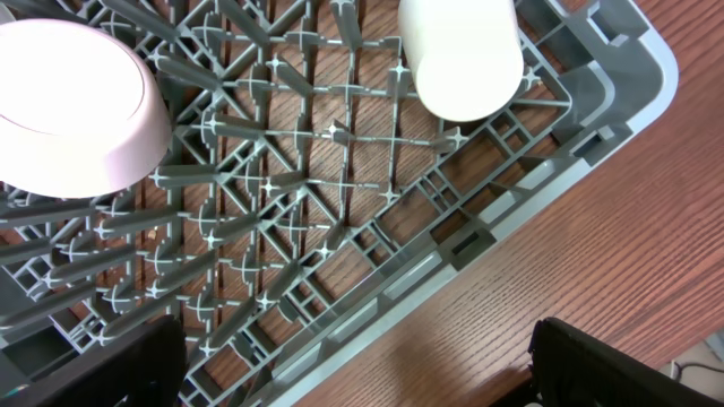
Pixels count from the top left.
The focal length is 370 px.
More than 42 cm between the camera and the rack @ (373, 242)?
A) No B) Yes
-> A) No
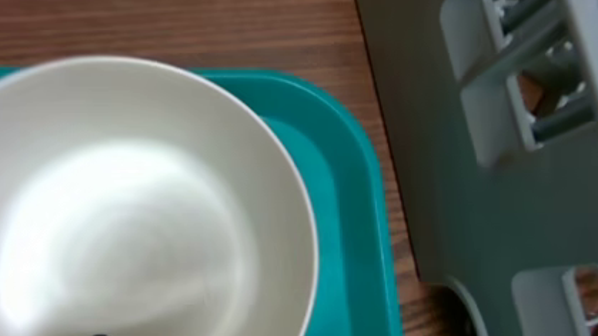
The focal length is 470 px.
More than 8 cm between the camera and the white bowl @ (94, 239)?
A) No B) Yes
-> B) Yes
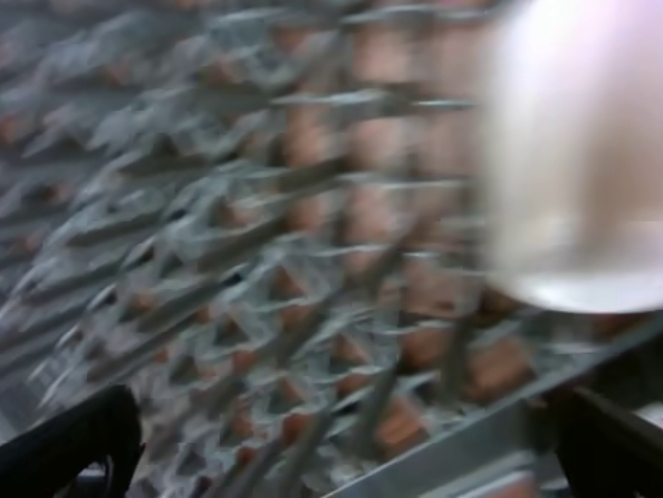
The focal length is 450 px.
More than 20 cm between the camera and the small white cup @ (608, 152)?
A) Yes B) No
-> B) No
